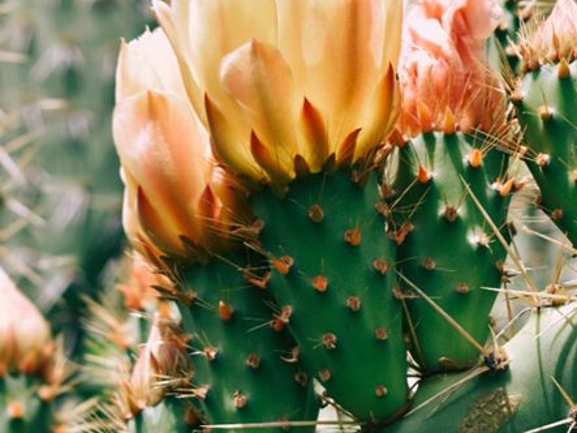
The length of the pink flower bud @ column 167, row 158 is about 4 centimeters.
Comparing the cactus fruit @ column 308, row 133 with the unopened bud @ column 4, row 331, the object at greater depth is the unopened bud.
